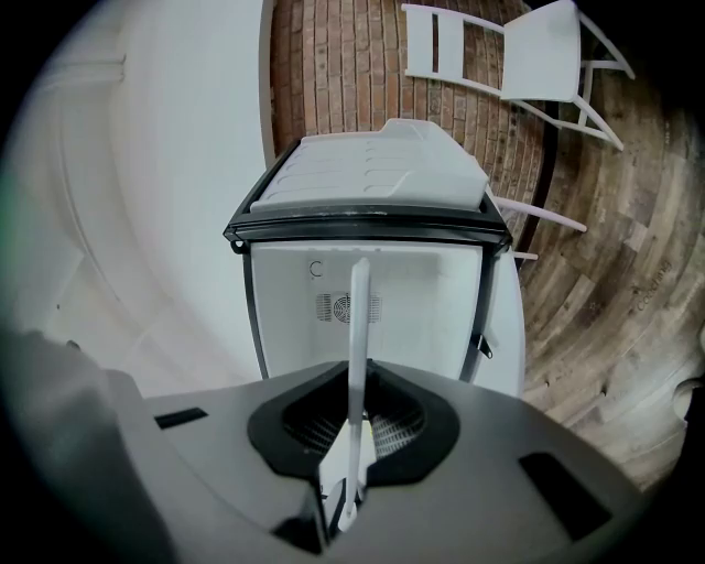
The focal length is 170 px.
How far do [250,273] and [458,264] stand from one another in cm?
41.3

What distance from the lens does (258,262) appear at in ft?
0.957

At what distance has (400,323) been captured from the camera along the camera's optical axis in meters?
0.485

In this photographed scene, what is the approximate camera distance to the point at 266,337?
1.046 ft

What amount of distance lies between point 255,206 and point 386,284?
0.370 m

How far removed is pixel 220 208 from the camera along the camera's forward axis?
2.261ft

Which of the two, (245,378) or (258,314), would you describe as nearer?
(258,314)

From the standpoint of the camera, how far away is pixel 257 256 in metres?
0.288

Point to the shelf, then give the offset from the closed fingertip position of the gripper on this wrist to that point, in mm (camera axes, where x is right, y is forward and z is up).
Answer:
(358, 329), offset (9, -22, 27)

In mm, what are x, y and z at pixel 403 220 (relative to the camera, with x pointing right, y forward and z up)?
(64, 210, 79)

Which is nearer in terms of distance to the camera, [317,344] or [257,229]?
[257,229]

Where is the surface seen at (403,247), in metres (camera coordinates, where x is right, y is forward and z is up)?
(0.079, 0.264, 0.054)

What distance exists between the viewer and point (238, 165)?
568 millimetres

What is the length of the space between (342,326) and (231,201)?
794mm

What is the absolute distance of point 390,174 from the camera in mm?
277

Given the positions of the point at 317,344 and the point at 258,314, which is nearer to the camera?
the point at 258,314

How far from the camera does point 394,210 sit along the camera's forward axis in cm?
20.9

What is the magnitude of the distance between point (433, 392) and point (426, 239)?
232mm
